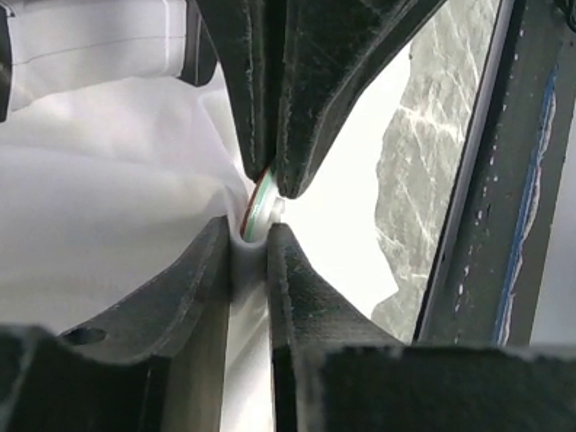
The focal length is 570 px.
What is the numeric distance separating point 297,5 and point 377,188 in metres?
0.217

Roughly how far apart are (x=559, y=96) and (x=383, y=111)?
244mm

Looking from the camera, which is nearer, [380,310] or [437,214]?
[380,310]

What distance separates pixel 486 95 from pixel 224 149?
0.848 ft

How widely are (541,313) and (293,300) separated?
424 mm

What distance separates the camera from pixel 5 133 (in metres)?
0.159

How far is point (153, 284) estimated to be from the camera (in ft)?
0.327

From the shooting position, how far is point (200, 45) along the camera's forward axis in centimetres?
20.7

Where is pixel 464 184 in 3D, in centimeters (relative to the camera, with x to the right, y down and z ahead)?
(11.3, -2.1, 36.8)

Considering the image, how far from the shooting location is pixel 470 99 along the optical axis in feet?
1.188

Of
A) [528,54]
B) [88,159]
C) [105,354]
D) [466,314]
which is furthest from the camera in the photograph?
[528,54]

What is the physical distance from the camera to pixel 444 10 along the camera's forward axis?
0.331 m

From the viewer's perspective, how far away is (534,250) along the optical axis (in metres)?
0.439

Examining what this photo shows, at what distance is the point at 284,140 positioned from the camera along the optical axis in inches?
4.75

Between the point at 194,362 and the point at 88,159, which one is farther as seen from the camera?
the point at 88,159

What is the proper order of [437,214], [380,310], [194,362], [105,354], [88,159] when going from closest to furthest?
[105,354], [194,362], [88,159], [380,310], [437,214]

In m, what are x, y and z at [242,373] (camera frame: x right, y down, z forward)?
(-0.012, 0.042, 0.158)

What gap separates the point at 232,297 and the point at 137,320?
2.26 inches

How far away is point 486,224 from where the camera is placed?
1.272 ft

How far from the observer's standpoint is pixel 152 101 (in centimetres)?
18.8

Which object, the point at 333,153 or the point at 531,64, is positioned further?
the point at 531,64

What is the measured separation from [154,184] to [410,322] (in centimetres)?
20.8

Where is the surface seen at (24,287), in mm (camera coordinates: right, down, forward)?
(-74, 20, 160)
